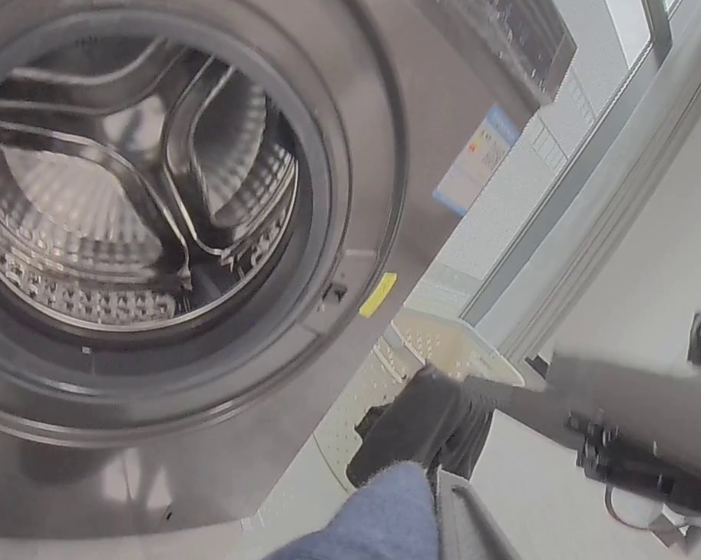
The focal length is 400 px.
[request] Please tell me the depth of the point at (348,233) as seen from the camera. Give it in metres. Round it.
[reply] It's 0.38 m away.
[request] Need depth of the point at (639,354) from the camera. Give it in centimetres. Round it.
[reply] It's roughly 196 cm from the lens.
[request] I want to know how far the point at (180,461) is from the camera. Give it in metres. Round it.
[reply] 0.43 m.
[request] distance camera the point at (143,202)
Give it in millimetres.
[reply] Roughly 542 mm.
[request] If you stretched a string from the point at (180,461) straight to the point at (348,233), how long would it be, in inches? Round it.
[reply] It comes to 13 in.
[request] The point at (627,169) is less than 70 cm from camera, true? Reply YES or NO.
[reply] NO
